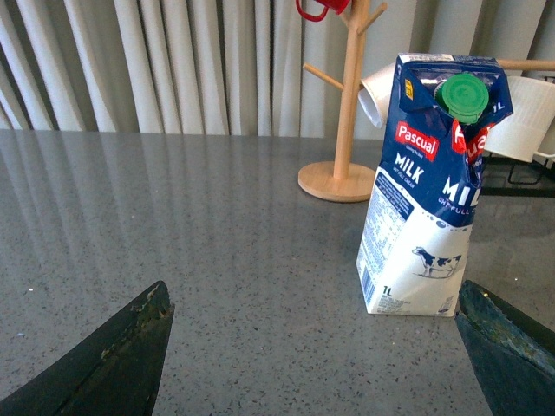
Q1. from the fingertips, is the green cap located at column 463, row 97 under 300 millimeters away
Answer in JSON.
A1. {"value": true}

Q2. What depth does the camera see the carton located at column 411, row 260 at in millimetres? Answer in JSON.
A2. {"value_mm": 252}

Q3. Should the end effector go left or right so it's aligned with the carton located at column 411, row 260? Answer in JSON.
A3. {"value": "right"}

